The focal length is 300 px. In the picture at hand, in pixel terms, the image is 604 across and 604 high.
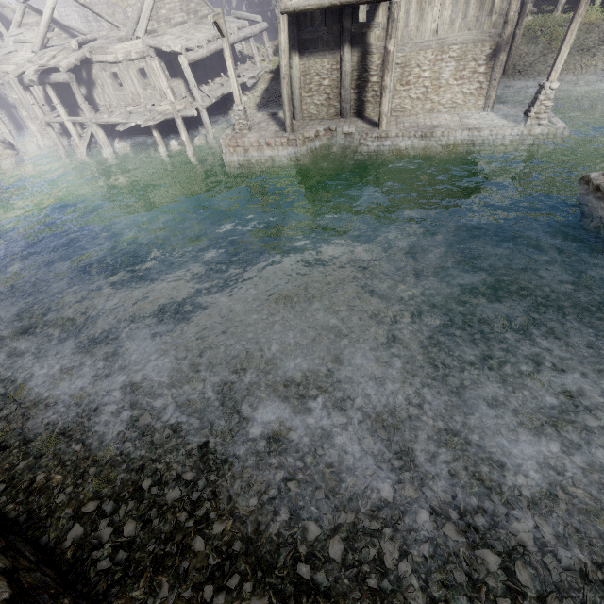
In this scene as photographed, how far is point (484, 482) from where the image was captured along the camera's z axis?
191 inches

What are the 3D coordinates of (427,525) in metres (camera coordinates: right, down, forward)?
(1.83, 3.27, 4.42)

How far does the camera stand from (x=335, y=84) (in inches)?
615

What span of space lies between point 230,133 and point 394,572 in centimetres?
1848

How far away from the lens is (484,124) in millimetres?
14094

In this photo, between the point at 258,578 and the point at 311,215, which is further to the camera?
the point at 311,215

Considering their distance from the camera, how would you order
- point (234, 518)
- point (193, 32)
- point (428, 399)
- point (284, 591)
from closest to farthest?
point (284, 591) < point (234, 518) < point (428, 399) < point (193, 32)

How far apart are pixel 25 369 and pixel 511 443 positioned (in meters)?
11.3

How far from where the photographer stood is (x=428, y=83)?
14.9m

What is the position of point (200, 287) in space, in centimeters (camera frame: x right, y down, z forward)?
(-337, -49, 1002)

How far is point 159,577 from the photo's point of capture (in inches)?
166

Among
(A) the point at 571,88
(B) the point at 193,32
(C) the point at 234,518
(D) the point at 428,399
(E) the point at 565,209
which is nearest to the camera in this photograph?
(C) the point at 234,518

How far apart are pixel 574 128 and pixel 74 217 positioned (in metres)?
24.7

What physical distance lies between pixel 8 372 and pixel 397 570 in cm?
991

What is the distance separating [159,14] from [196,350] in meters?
21.6

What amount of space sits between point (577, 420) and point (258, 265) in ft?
29.2

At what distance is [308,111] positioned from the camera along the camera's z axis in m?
16.7

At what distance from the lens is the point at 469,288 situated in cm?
850

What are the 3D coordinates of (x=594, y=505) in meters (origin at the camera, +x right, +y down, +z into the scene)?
(4.33, 3.02, 4.48)

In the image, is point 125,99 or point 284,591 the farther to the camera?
point 125,99

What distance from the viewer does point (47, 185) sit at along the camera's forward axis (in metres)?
19.5

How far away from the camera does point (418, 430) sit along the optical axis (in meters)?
5.63
